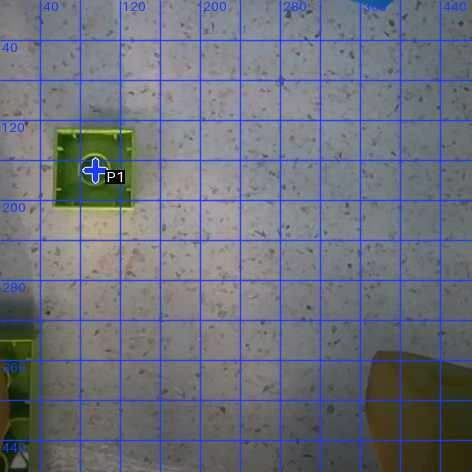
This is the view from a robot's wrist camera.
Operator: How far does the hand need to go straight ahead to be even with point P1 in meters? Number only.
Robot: 0.133
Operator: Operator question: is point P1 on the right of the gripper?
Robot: No
